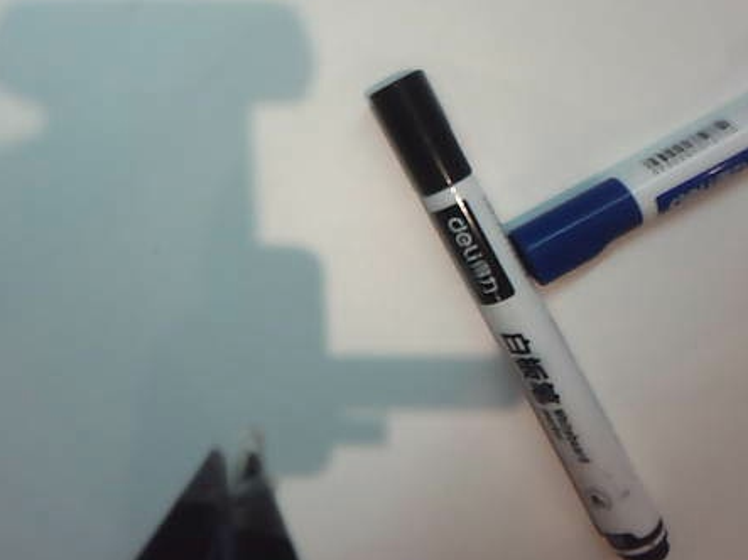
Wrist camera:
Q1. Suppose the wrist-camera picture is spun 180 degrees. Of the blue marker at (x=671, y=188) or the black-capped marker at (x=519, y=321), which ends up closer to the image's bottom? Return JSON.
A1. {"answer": "the blue marker"}

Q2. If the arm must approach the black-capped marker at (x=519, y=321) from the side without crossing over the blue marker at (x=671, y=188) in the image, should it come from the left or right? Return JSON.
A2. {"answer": "left"}

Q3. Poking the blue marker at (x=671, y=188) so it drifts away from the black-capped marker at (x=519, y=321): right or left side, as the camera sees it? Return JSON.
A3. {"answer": "left"}

